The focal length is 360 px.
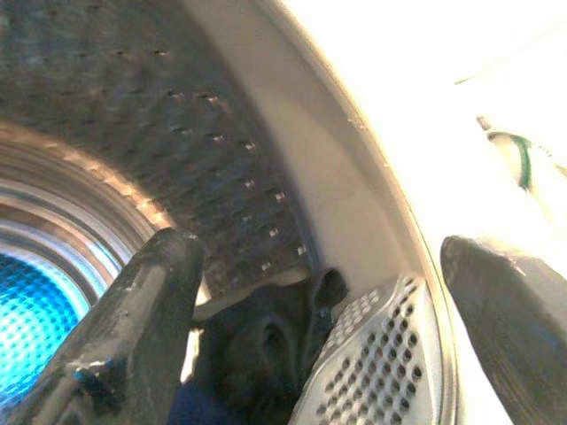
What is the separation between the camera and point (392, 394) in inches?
6.27

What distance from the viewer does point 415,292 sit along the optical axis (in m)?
0.165

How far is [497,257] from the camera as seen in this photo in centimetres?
7.6

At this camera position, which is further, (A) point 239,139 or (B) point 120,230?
(B) point 120,230

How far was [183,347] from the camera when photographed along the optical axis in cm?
7.4

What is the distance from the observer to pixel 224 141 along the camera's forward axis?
370 millimetres

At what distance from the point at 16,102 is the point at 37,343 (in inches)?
13.89

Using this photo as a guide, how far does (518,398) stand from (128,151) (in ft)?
1.665

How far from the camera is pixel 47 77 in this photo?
0.385m

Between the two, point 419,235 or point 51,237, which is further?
point 51,237

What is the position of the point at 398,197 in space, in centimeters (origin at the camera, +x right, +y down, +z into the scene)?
(5.5, -0.7, 17.7)

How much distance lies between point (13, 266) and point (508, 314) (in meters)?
0.663

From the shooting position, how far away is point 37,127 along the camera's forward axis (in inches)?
18.91

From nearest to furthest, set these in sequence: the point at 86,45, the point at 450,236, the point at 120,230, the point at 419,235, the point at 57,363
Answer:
the point at 57,363
the point at 450,236
the point at 419,235
the point at 86,45
the point at 120,230

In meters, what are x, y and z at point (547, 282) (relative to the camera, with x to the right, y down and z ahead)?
(0.050, 0.014, 0.068)

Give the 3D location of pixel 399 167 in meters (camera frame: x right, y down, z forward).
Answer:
(0.054, -0.021, 0.173)

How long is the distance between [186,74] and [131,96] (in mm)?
92

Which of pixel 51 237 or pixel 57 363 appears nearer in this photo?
pixel 57 363

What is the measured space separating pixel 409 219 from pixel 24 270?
604 millimetres

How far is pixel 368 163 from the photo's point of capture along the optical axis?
0.184 m

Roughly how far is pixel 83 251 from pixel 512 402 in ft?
1.995

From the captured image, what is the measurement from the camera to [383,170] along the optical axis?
0.581 ft

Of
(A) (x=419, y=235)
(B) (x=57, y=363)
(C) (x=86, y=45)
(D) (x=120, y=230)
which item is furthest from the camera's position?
(D) (x=120, y=230)
